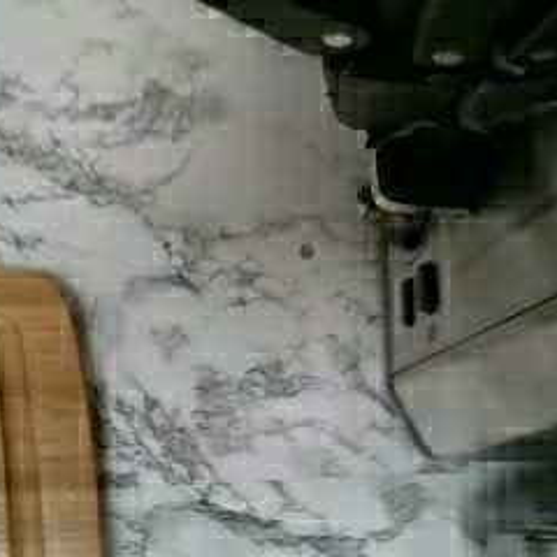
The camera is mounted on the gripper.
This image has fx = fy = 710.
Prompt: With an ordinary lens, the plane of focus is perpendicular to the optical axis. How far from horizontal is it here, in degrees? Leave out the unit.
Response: 22

